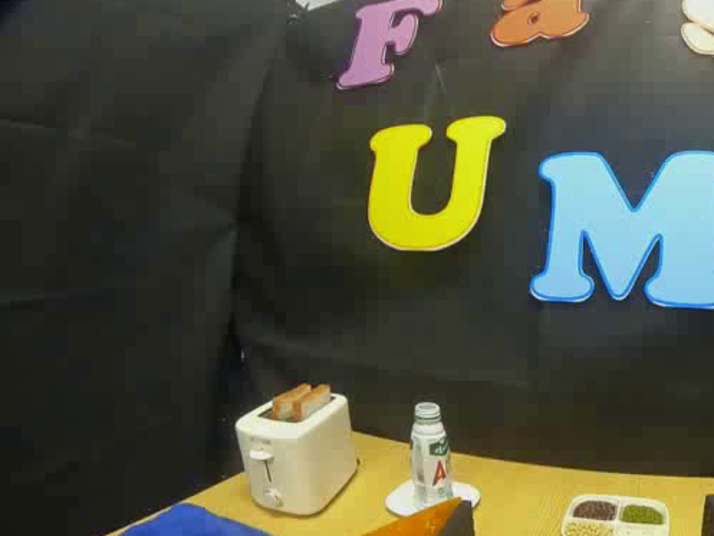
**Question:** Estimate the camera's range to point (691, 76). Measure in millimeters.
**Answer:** 691 mm

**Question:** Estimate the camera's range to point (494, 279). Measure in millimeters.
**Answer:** 896 mm

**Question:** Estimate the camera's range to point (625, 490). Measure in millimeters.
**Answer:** 623 mm

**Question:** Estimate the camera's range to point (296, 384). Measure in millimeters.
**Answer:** 1229 mm

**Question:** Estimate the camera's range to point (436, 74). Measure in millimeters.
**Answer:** 1046 mm

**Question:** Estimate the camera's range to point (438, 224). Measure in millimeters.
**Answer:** 986 mm

